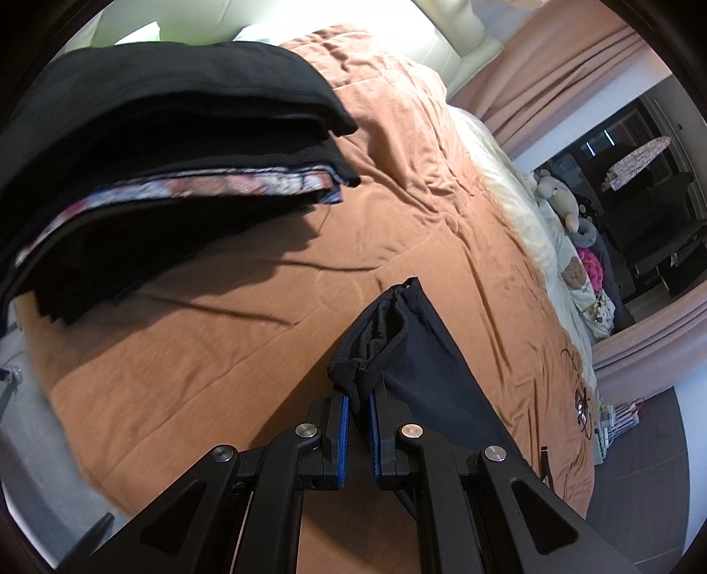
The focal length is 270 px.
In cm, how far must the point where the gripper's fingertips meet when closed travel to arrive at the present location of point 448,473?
7.7

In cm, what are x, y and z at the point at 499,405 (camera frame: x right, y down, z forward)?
(23.3, 15.8, 37.1)

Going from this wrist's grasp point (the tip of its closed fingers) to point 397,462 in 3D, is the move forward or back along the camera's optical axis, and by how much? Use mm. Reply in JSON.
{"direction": "back", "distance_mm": 62}

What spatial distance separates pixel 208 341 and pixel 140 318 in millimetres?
55

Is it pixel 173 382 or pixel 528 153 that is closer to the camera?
pixel 173 382

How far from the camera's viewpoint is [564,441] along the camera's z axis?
47.2cm

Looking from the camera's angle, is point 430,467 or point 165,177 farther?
point 165,177

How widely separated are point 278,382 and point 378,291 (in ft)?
0.514

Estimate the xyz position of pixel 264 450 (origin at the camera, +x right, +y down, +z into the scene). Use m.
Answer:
(-0.027, 0.044, 0.071)

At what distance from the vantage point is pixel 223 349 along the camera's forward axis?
0.178m

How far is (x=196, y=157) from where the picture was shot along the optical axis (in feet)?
0.329

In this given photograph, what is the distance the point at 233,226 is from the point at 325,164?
0.282 ft

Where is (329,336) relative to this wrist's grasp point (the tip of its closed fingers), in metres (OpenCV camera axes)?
(-0.022, -0.008, 0.112)

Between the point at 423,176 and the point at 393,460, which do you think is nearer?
the point at 393,460

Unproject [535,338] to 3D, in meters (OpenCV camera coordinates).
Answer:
(0.433, 0.077, 0.545)

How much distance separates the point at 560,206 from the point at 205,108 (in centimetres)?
167.0

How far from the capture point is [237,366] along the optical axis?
0.181m

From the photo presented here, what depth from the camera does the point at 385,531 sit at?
0.602 ft

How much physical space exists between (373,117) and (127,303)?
0.392m

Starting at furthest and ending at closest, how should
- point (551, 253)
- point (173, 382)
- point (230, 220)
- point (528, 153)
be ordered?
point (528, 153) > point (551, 253) > point (230, 220) > point (173, 382)

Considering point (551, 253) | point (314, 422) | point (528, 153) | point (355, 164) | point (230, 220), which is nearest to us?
point (314, 422)

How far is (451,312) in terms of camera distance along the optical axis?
385 mm

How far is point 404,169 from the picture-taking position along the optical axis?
0.415 meters

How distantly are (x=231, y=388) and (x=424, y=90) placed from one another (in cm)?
72.2

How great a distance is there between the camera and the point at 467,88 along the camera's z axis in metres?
1.027

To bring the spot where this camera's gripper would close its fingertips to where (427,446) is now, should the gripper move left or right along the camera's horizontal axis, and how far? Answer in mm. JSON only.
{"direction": "right", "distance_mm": 21}

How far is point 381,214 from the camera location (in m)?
0.382
